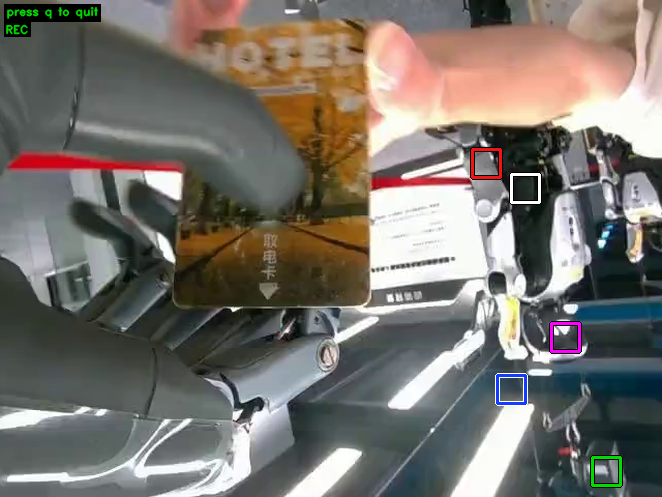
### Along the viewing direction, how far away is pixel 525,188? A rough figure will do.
5 ft.

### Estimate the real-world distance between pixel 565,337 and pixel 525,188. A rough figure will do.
2 ft.

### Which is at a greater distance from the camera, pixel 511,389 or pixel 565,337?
Pixel 511,389.

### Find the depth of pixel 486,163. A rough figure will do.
5 ft.

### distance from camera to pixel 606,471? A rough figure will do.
5 ft.

